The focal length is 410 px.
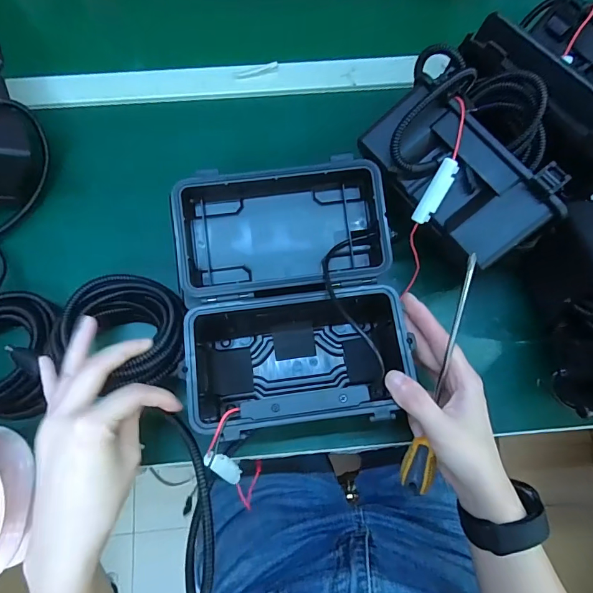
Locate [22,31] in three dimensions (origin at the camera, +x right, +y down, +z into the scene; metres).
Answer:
(-0.511, -0.494, 0.755)

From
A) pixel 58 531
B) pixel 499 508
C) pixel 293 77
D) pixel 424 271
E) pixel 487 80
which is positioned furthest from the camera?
pixel 293 77

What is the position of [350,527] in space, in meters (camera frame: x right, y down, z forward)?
(0.061, 0.260, 0.457)

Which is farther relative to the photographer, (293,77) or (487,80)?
(293,77)

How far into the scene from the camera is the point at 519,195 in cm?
33.1

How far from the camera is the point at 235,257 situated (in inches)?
14.35

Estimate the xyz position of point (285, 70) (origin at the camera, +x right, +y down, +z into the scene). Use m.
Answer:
(-0.013, -0.273, 0.490)

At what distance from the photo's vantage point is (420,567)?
0.418 m

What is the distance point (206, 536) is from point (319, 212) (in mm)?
271

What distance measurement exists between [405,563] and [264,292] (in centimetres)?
32.2

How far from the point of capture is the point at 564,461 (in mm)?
984

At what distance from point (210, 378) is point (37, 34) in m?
0.807

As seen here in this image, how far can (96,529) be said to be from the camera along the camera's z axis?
260 mm

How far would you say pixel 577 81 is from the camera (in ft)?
1.174

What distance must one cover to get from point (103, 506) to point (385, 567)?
0.286m

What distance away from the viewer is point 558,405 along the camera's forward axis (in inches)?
14.35

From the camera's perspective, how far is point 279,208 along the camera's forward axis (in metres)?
0.370

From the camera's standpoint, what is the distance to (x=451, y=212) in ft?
1.151

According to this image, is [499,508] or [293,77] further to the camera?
[293,77]

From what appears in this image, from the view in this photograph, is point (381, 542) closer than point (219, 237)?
No

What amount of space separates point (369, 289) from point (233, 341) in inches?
5.82

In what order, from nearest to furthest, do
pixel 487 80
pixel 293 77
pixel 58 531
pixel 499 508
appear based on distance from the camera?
pixel 58 531 < pixel 499 508 < pixel 487 80 < pixel 293 77

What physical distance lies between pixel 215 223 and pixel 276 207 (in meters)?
0.058
